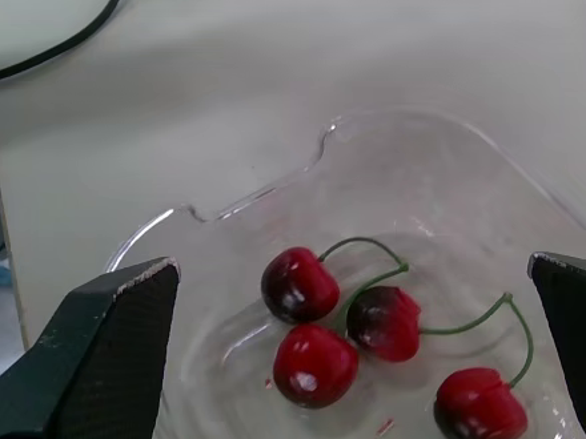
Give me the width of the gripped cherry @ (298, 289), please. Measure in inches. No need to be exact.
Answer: 1 in
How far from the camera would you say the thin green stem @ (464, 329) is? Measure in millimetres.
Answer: 221 mm
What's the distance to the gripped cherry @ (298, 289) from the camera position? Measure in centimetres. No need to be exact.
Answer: 22 cm
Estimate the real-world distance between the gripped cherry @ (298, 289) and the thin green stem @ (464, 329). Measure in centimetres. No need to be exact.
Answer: 7 cm
